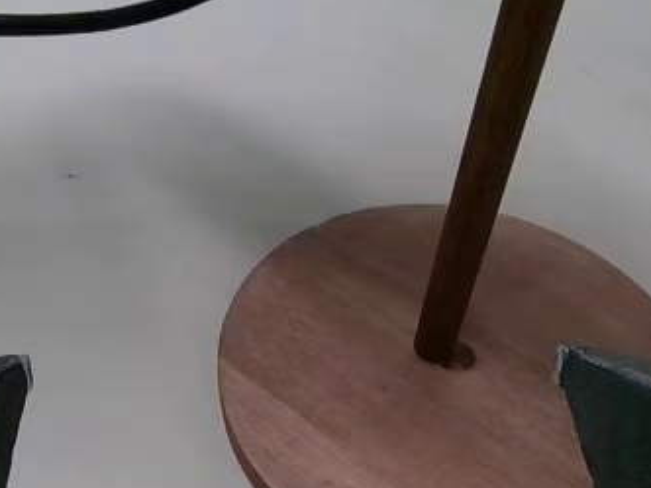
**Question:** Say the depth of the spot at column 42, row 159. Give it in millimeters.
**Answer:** It's 314 millimeters away.

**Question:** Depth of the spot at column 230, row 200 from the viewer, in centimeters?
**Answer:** 30.0 centimeters from the camera.

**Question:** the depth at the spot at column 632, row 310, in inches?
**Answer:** About 10.1 inches from the camera.

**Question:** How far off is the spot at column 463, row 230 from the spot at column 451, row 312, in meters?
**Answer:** That's roughly 0.030 meters.

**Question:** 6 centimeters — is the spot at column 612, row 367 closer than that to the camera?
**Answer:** no

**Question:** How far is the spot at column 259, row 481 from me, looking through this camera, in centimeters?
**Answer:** The spot at column 259, row 481 sits about 20.4 centimeters away.

